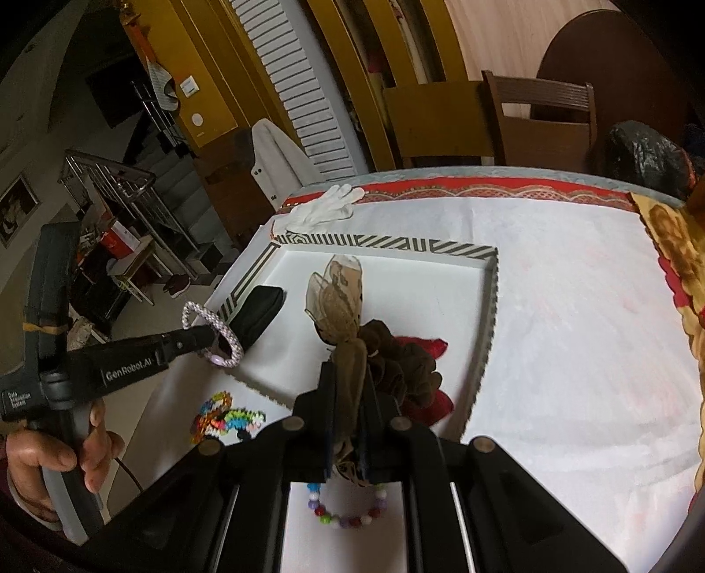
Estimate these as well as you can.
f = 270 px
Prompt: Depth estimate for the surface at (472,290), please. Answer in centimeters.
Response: Around 27.4 centimeters.

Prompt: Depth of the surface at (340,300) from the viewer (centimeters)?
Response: It's about 13.7 centimeters away.

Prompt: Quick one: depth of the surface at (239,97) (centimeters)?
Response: About 77.0 centimeters from the camera.

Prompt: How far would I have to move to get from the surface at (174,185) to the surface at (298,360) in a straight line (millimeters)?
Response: 2921 millimeters

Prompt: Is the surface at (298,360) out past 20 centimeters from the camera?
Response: yes

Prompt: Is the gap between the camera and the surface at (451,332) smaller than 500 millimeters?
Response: yes

